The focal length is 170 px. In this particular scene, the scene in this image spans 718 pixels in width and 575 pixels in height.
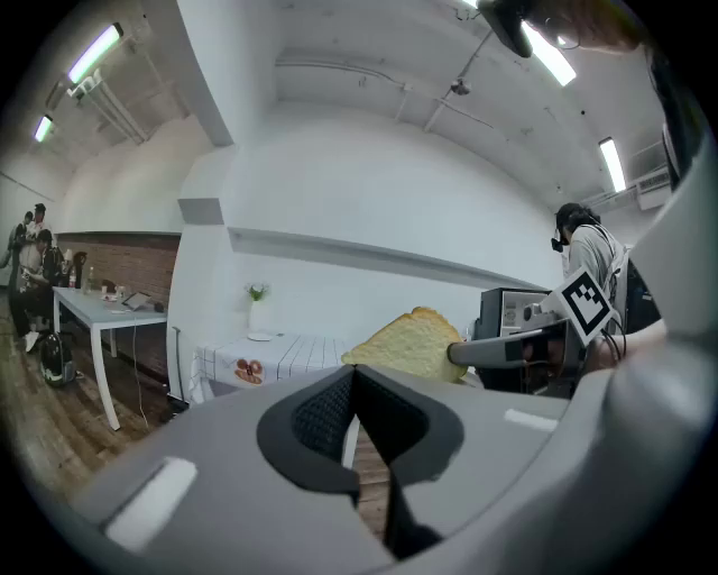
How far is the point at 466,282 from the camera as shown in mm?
1548

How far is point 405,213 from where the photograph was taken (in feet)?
4.26

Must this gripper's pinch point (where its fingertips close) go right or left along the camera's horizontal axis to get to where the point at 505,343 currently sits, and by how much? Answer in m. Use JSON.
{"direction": "right", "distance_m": 0.136}

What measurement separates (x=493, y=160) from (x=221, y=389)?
3435 mm

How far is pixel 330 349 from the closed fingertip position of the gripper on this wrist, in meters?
0.92

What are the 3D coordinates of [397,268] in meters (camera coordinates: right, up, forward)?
(0.343, 0.137, 1.418)

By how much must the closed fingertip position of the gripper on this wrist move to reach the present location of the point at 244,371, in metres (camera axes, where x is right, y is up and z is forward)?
(-0.491, -0.314, 0.485)

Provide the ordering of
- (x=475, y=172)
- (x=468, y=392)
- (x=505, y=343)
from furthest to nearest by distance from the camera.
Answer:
(x=475, y=172) > (x=505, y=343) > (x=468, y=392)

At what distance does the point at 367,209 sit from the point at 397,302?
0.79 metres

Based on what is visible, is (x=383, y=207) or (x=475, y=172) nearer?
(x=383, y=207)

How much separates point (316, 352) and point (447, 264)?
1.31 metres

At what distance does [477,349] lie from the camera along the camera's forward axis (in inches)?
5.85

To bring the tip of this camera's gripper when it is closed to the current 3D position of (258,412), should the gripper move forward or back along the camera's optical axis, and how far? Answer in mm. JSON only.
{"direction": "back", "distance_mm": 60}

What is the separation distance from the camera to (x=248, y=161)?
109.6 centimetres

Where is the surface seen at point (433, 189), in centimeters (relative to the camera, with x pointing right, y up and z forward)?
(71.2, 89.8, 138.6)

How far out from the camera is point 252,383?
59.6 centimetres

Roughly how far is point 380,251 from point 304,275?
0.63m

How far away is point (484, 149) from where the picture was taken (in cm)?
152.1

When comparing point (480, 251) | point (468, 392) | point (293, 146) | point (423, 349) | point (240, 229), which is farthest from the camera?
point (480, 251)

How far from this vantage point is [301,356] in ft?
2.49

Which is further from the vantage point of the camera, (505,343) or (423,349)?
(423,349)

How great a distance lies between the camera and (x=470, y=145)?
5.009ft

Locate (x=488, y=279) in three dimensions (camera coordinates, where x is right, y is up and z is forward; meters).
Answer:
(1.466, 0.065, 1.620)

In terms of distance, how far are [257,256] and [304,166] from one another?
824 millimetres

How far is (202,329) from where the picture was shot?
0.92 metres

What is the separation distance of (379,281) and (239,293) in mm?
1127

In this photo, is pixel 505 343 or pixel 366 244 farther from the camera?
pixel 366 244
